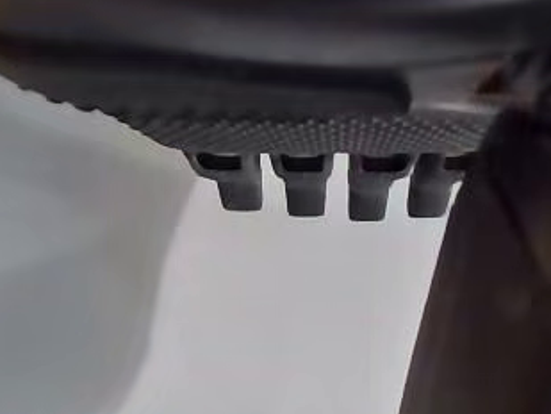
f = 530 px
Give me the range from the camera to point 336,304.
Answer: Roughly 19.1 inches
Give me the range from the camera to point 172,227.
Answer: Roughly 18.5 inches
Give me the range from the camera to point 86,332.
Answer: Roughly 17.3 inches
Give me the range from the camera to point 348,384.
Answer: Roughly 18.6 inches
